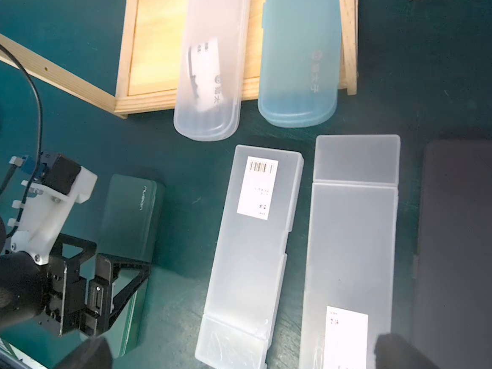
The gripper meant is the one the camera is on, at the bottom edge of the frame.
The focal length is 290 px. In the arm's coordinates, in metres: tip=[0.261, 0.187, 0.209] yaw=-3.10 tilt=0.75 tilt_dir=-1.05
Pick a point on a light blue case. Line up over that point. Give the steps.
Light blue case: at (302, 10)
Where the gripper would land: (315, 295)
Offset right in the picture ≈ 0.003 m
Offset up in the picture ≈ 0.251 m
Picture right, in the arm's axes = (cos(yaw), sin(yaw)) = (cos(-3.10), sin(-3.10)) = (-0.999, -0.042)
Picture up, in the arm's axes = (-sin(yaw), cos(yaw)) = (0.042, -0.999)
Move = offset right × picture right + offset up × picture up = 0.003 × (-0.999, -0.042) + 0.251 × (0.042, -0.999) = (0.008, -0.251) m
Goal = tip + move = (0.261, 0.187) + (0.008, -0.251) = (0.269, -0.064) m
Length of the move = √(0.008² + (-0.251)²) = 0.251 m
Lined up already (within 0.02 m)? 0.251 ≥ 0.02, so no
